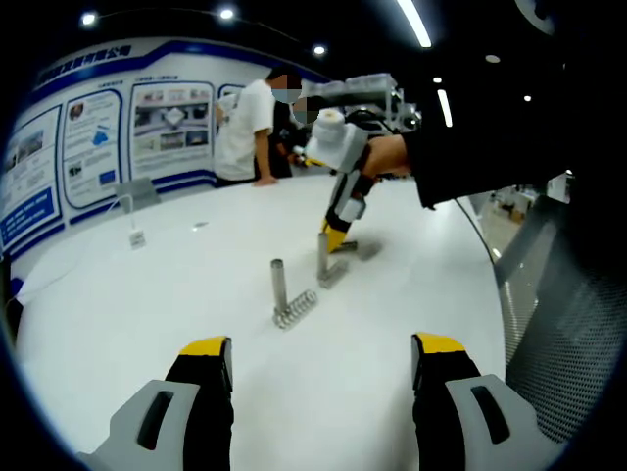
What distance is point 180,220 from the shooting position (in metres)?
0.491

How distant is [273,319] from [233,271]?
11.5 cm

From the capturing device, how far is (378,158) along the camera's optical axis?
0.787ft

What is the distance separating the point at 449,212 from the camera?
0.600 m

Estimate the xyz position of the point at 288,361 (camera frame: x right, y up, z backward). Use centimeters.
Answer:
(-2.3, -9.5, -14.4)

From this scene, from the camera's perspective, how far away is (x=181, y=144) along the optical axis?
1565mm

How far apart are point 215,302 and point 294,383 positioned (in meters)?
0.130

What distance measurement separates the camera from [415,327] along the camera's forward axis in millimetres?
175

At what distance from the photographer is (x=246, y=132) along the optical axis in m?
1.041

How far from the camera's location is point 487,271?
259 millimetres

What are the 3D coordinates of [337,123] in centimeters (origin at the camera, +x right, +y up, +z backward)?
(2.3, 13.8, -21.6)

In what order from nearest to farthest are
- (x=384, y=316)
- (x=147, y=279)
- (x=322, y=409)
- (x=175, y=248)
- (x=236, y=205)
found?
(x=322, y=409)
(x=384, y=316)
(x=147, y=279)
(x=175, y=248)
(x=236, y=205)

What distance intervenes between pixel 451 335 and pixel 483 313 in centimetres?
6.7

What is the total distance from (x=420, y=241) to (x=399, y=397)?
31.8cm

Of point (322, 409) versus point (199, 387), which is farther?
point (322, 409)

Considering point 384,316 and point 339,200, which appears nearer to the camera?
point 384,316

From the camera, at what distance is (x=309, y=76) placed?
244.0 centimetres

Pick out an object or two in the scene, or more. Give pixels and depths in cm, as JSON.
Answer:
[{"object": "pins", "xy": [279, 284], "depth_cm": 18.0}, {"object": "person", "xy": [245, 129], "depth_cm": 102.4}]
